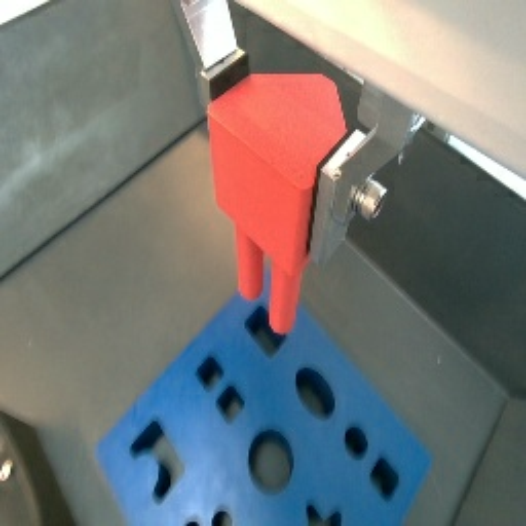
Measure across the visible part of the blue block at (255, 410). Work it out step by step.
Physical size ≈ 26.1 cm
Edges: (128, 410), (391, 410)
Size in the image = 391 - 128 = 263 px
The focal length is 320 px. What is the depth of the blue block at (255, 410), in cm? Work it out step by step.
Distance from the camera = focal length * physical size / size in the image = 320 * 26.1 / 263 = 31.8 cm
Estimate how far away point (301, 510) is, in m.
0.28
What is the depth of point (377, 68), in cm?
7.1
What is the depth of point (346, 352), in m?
0.39
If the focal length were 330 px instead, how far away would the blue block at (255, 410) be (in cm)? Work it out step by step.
Distance from the camera = focal length * physical size / size in the image = 330 * 26.1 / 263 = 32.7 cm
